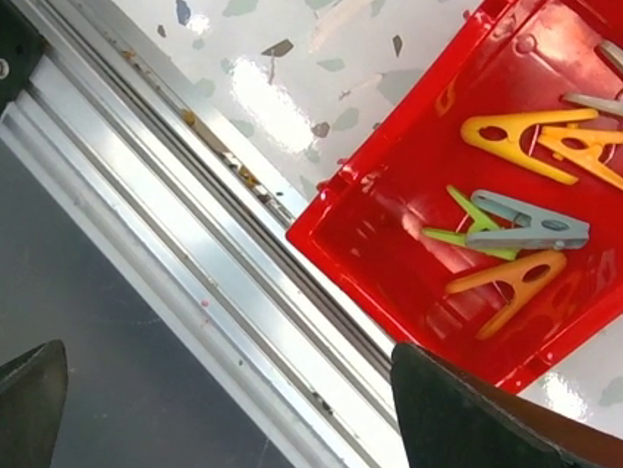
Nudging the yellow clip @ (512, 125) sideways with fingers on its left side in the camera's view: away from the gripper or toward the gripper?
(1) toward the gripper
(2) away from the gripper
=> 2
Which direction of camera yaw, left or right, would take the red tray @ (562, 0) farther from the middle of the image?
(1) right
(2) left
=> 2
